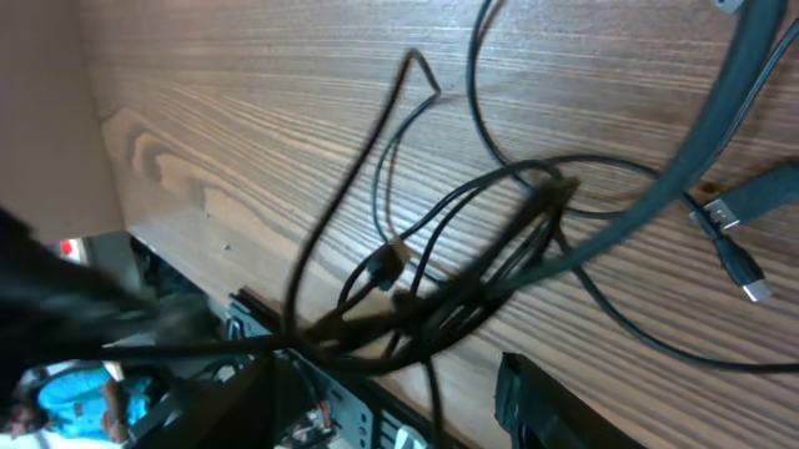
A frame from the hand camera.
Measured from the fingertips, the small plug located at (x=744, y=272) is 0.17 metres away.
